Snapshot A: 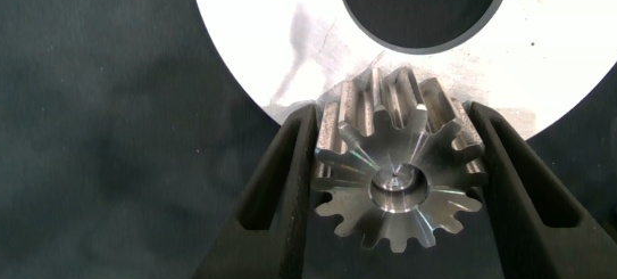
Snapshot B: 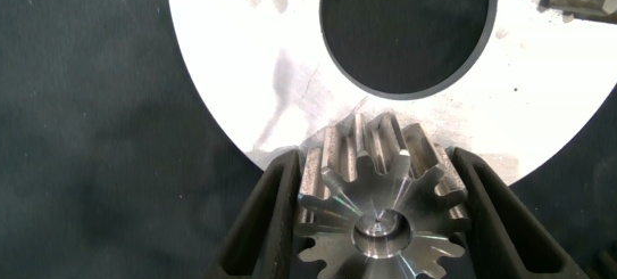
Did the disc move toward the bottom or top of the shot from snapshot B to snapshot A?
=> top
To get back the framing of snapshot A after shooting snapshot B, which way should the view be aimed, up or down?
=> down
